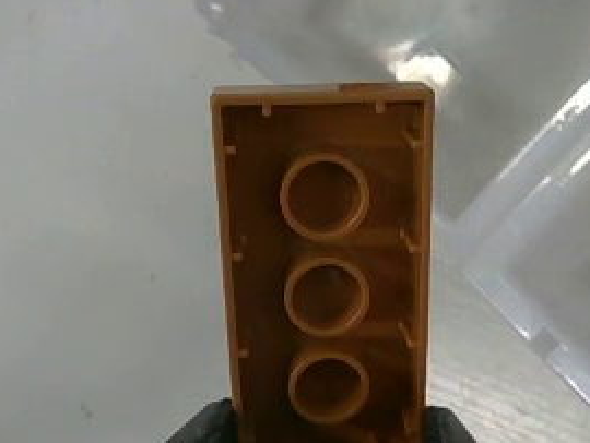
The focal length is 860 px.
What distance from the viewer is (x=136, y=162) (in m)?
0.44

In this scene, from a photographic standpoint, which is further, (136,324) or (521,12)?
(136,324)

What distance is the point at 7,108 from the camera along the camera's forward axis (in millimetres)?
492

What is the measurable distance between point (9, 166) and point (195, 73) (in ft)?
0.44

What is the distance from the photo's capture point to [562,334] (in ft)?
0.80

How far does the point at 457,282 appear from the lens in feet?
1.12

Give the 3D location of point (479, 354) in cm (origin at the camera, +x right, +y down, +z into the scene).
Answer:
(7.4, 5.3, 33.6)

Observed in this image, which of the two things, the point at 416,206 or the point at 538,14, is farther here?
the point at 538,14

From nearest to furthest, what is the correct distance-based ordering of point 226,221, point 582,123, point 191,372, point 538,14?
1. point 226,221
2. point 582,123
3. point 538,14
4. point 191,372

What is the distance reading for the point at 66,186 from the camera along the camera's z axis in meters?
0.47

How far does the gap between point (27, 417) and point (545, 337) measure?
1.068ft

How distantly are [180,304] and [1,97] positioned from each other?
6.66 inches

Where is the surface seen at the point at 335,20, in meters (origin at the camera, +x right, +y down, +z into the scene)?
(0.018, -0.085, 0.379)

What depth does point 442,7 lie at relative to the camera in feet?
1.16

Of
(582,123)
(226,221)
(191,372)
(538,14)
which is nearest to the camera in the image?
(226,221)

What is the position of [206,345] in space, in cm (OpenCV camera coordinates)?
(-4.2, 6.0, 41.0)

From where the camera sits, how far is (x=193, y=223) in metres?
0.42

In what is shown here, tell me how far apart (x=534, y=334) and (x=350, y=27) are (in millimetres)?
178

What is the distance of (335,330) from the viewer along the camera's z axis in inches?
5.11

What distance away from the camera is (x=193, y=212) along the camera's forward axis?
418 mm

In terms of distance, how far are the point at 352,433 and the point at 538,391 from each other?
20.3 centimetres
